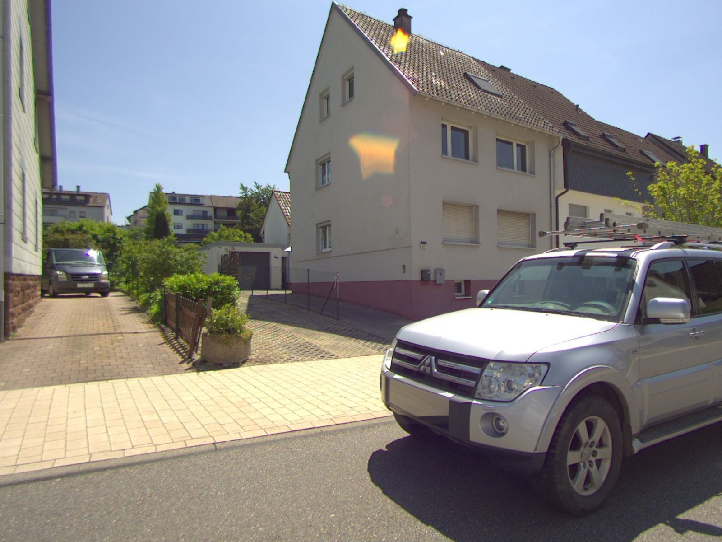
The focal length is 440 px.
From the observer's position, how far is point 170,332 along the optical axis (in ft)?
31.0

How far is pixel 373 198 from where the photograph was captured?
50.4ft

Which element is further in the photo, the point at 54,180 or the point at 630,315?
the point at 54,180

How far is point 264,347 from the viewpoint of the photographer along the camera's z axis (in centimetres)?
865

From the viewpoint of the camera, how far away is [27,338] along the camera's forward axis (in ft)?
27.2

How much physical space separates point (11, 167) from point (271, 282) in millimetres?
17863

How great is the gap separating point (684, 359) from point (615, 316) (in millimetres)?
675

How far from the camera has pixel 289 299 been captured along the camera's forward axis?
54.7 ft

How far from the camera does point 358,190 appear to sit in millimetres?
16291

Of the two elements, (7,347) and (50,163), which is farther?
(50,163)

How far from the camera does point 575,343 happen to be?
3.12 m

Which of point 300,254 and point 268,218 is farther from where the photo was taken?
point 268,218

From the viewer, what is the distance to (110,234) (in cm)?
2647

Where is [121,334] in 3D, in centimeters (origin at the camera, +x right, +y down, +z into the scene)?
(-474, 121, 892)

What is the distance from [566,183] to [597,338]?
16.1 metres

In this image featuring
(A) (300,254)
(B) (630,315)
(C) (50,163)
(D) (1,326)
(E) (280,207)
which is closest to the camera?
(B) (630,315)

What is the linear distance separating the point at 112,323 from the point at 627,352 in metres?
10.3

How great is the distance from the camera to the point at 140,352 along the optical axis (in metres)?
7.74

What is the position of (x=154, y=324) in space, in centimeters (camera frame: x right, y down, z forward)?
(-461, 116, 1006)

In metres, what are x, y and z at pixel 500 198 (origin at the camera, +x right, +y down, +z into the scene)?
(5.07, -2.51, 16.05)

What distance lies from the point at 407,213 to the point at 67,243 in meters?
19.4

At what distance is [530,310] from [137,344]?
7106mm

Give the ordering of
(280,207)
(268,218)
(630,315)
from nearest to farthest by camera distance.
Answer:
1. (630,315)
2. (280,207)
3. (268,218)
